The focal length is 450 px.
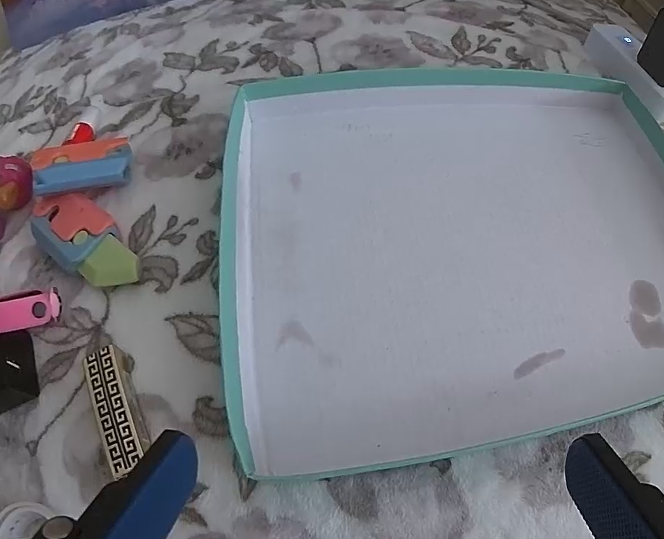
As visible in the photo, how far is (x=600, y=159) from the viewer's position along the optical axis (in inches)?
10.39

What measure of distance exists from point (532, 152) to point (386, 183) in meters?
0.105

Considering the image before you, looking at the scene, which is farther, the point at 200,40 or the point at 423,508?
the point at 200,40

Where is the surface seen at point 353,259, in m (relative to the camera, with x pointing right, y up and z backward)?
(0.011, 0.005, -0.230)

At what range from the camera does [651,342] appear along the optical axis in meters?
0.196

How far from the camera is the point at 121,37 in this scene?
38.2cm

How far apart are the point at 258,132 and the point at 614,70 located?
0.320m

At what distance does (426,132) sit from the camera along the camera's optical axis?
275 mm

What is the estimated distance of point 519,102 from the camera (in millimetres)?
288

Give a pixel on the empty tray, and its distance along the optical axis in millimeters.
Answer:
(232,256), 208 millimeters

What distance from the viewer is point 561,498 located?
16.4 centimetres

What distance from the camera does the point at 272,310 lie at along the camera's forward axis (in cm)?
21.8

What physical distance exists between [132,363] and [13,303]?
0.240 feet

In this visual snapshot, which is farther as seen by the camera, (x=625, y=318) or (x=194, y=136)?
(x=194, y=136)

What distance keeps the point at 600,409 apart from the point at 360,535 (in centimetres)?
13.1

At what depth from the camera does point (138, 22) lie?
0.395 metres

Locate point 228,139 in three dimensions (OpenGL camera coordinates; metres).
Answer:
(-0.059, 0.073, -0.239)

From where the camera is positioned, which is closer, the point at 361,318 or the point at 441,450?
the point at 441,450
